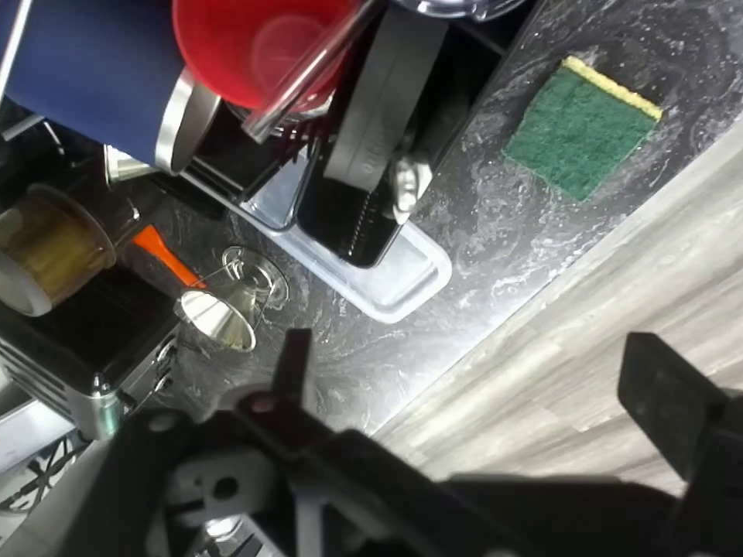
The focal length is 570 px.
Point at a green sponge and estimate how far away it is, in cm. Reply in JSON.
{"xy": [587, 122], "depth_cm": 37.3}
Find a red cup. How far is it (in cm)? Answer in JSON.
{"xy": [244, 37], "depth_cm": 30.5}
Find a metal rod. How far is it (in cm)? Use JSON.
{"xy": [16, 32], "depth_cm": 27.4}
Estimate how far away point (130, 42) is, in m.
0.288
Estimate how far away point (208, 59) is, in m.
0.268
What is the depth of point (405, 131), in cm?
22.1
